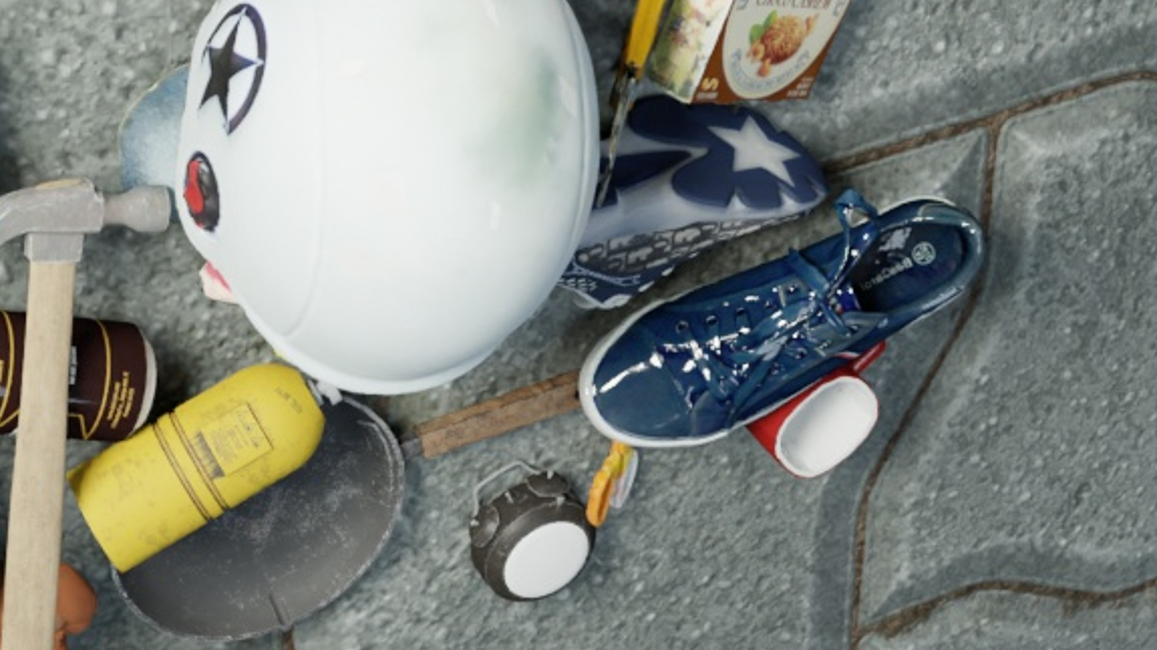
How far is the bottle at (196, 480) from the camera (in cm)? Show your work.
Edges: (88, 527), (315, 391)
True size ≈ 16.0 cm
Size in the image = √((315 - 88)² + (527 - 391)²) = 265 px
Focal length ≈ 1850 px
Distance = focal length · true size / size in the image = 1850 · 16.0 / 265 = 111.7 cm
